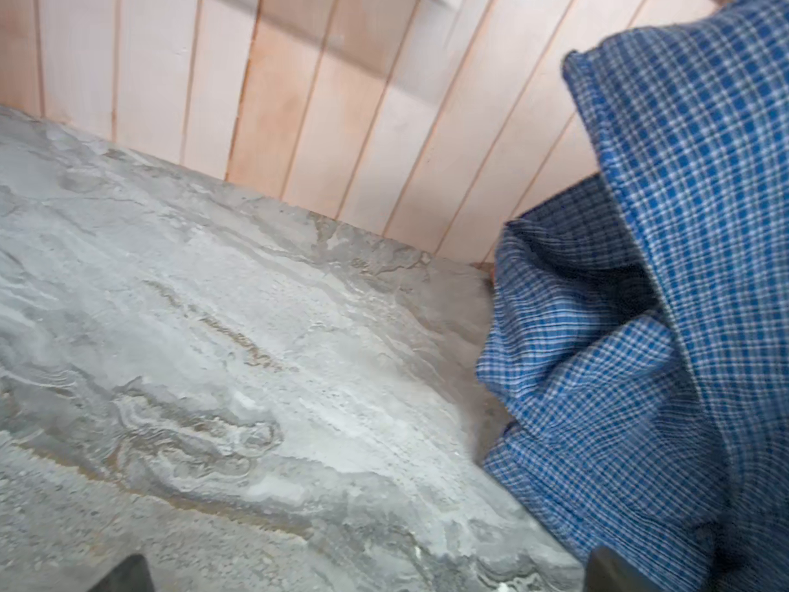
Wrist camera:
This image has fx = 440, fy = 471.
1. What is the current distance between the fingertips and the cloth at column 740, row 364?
about 19.7 centimetres
